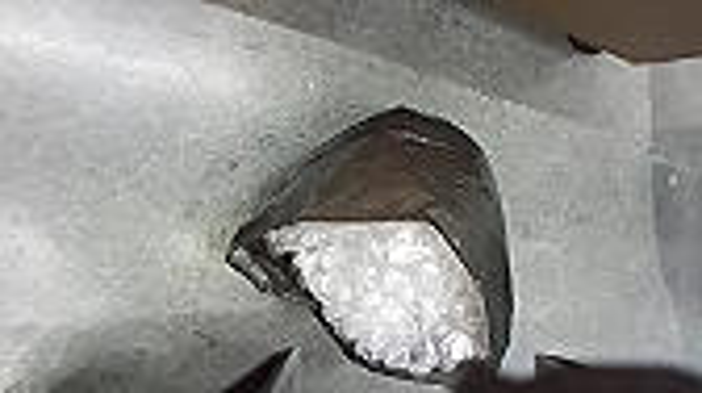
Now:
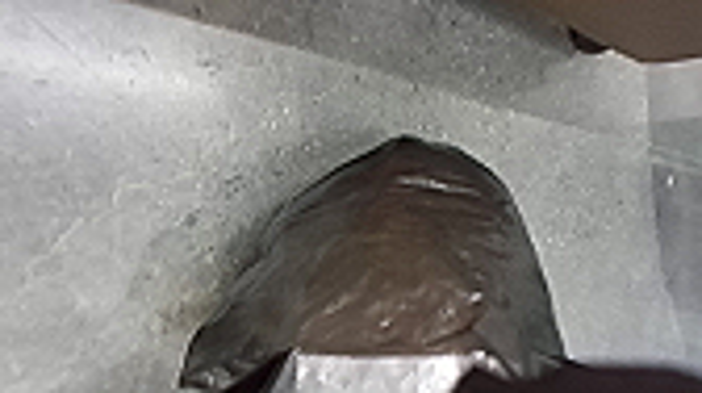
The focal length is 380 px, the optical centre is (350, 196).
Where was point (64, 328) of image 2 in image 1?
[141, 234]
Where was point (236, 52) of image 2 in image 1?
[273, 39]
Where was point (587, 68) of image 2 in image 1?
[584, 68]
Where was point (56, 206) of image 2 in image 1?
[140, 144]
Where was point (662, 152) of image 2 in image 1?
[665, 152]
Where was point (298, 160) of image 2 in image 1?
[318, 127]
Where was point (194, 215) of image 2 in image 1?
[235, 161]
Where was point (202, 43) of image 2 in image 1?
[248, 31]
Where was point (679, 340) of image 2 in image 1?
[677, 335]
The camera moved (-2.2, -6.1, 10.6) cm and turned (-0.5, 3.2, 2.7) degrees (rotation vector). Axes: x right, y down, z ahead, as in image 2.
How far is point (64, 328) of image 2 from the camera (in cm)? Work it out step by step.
Match in image 1: (141, 234)
Lens distortion: small
With the camera's turn undone = (141, 234) rotated by (0.5, -3.2, -2.7) degrees = (115, 242)
Shift in y = 242 - 328 = -86 px
Pixels from centre = 242 - 196 = 46 px
Depth = (focal length · move down - pixels from centre · move ahead) / shift = (380 · (-6.1) - 46 · 10.6) / (-86) = (-2318 - 487.6) / (-86) = -2805.6 / (-86) = 32.6 cm
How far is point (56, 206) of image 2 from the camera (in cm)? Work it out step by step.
Match in image 1: (140, 144)
Lens distortion: small
With the camera's turn undone = (140, 144) rotated by (0.5, -3.2, -2.7) degrees = (109, 150)
Shift in y = 150 - 206 = -56 px
Pixels from centre = 150 - 196 = -46 px
Depth = (focal length · move down - pixels from centre · move ahead) / shift = (380 · (-6.1) - (-46) · 10.6) / (-56) = (-2318 - (-487.6)) / (-56) = -1830.4 / (-56) = 32.7 cm
